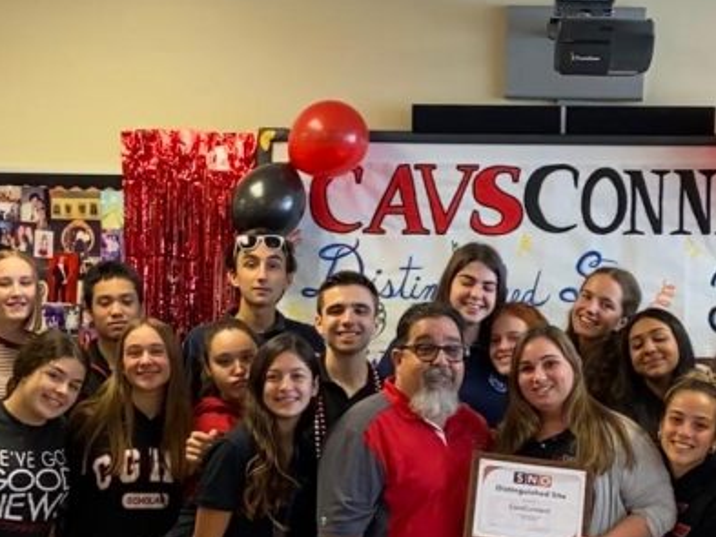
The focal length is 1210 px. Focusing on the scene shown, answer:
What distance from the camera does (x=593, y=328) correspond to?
12.7 ft

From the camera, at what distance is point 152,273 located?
193 inches

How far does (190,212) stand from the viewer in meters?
4.92

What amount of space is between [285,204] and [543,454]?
1.74 m

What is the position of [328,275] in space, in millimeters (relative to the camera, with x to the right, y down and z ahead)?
(-111, 33, 4835)

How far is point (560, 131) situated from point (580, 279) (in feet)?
1.95

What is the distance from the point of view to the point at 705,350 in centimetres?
474

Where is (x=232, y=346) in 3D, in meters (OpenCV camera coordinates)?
(-0.38, 0.24, 3.72)

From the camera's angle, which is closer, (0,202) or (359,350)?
(359,350)

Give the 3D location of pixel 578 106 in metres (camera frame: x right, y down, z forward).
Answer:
(0.89, -0.65, 4.92)

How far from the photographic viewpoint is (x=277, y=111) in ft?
16.8

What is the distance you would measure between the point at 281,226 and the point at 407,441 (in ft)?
5.19

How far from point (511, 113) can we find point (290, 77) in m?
0.92

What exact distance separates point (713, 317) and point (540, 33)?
1.33 m

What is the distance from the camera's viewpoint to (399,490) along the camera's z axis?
323 centimetres

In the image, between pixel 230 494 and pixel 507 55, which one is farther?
pixel 507 55

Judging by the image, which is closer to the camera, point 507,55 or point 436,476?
point 436,476

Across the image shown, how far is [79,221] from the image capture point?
5.10m

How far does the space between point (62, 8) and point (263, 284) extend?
175cm

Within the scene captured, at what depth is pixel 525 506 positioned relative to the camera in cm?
314

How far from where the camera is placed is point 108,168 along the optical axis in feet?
16.8
